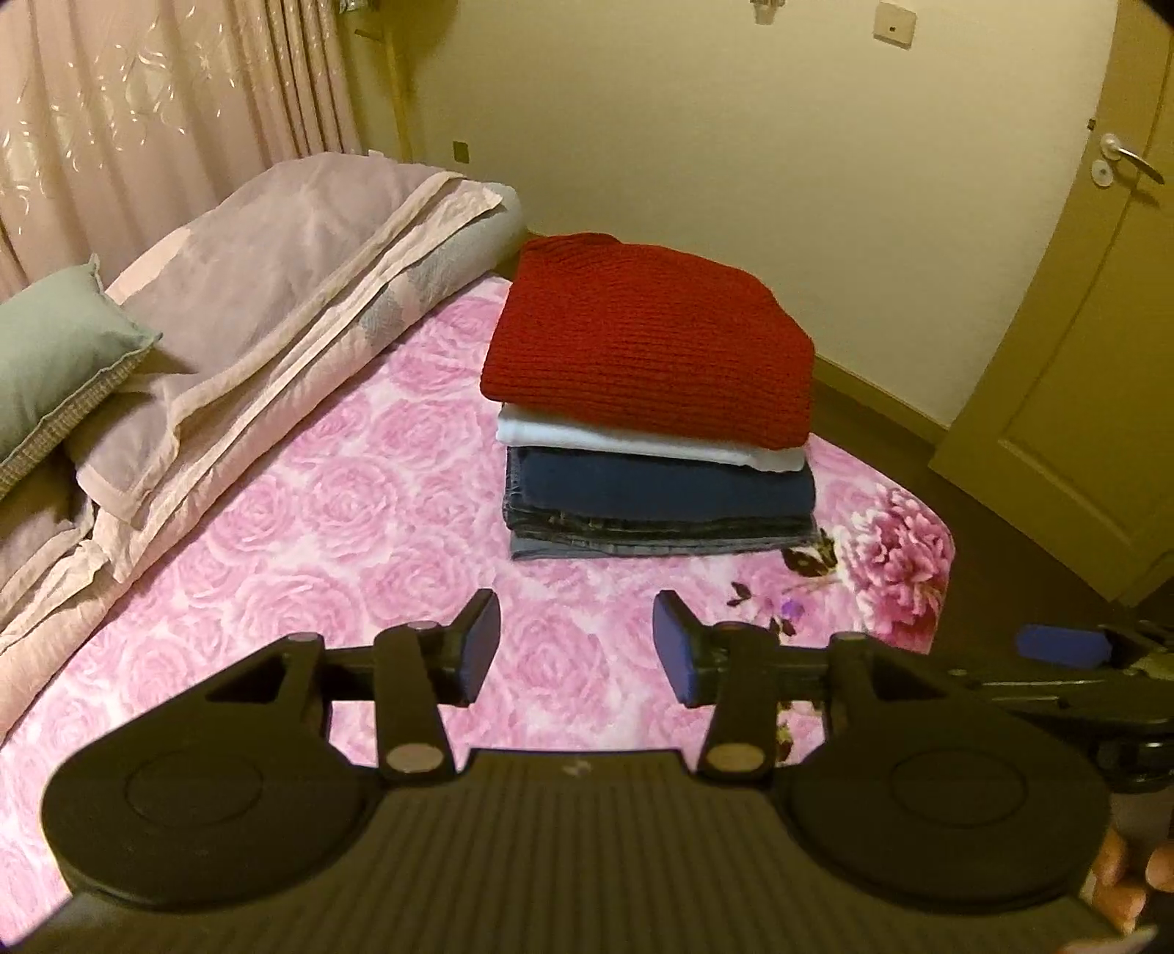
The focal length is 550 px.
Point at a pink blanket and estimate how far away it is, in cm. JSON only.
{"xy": [309, 558], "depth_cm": 54.4}
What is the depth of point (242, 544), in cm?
55.1
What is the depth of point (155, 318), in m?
0.562
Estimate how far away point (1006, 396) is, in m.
1.028
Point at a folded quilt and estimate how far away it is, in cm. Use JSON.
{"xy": [294, 294], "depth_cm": 60.2}
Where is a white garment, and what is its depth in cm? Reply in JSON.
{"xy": [632, 441], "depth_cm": 44.4}
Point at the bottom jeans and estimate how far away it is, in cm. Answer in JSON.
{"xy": [661, 540], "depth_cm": 52.6}
